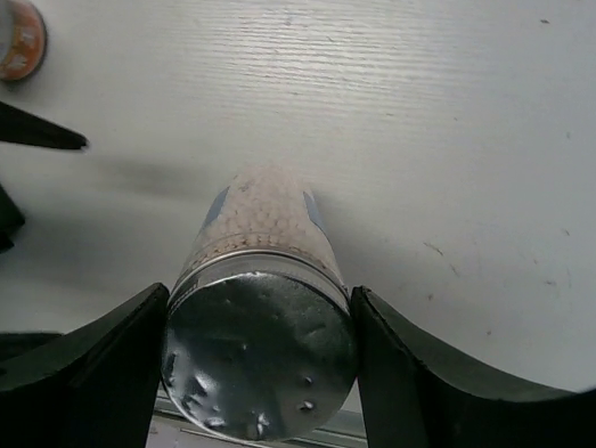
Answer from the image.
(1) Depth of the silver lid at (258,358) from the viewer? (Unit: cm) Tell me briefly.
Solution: Estimated at 12.5 centimetres.
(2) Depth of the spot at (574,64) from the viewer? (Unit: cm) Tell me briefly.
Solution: Estimated at 29.7 centimetres.
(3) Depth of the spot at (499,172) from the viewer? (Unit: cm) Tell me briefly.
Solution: Estimated at 31.3 centimetres.
